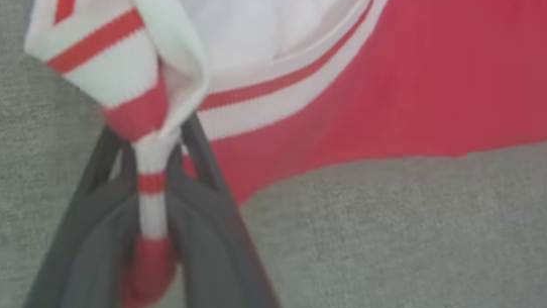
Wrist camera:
The striped cuff at column 145, row 176 and the surface at column 432, row 294 differ in depth, and the closer of them is the striped cuff at column 145, row 176.
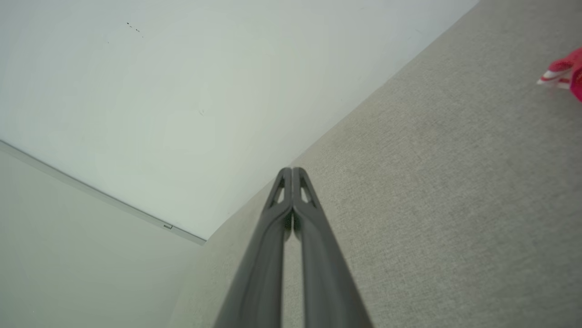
The surface at column 253, row 146 and the surface at column 438, row 85 differ in depth, and the closer of them is the surface at column 438, row 85.
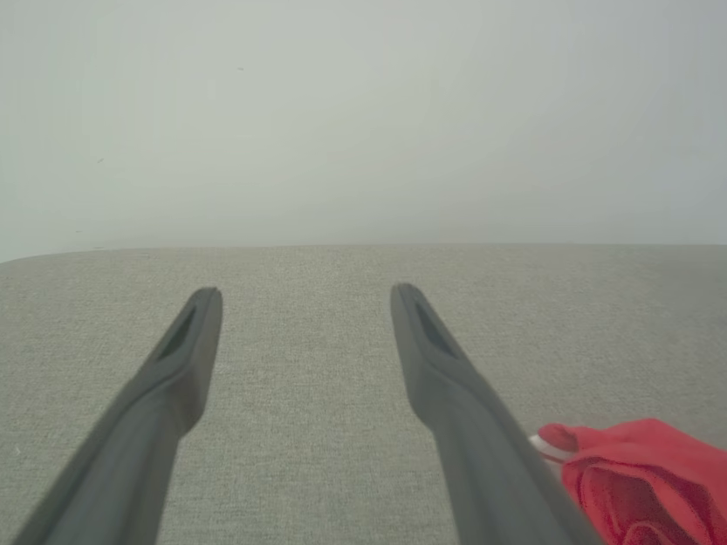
The surface at column 419, row 167 and the surface at column 217, row 492 differ in depth, and the closer of them is the surface at column 217, row 492.
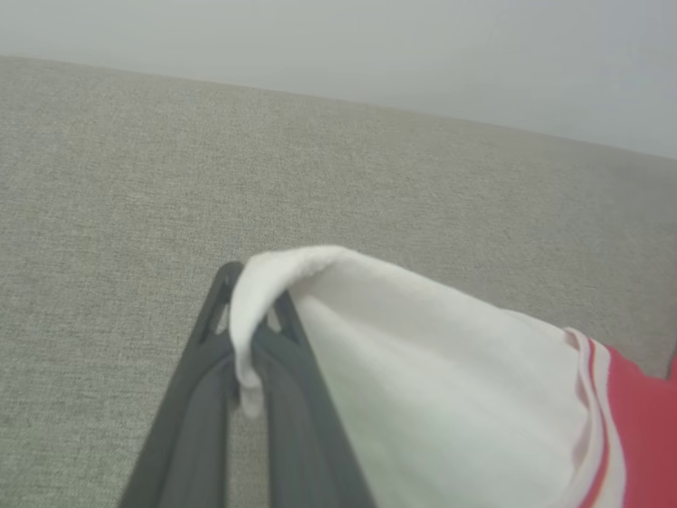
The surface at column 376, row 178 and the pale wall at column 323, row 2 differ in depth, and the closer of them is the surface at column 376, row 178.
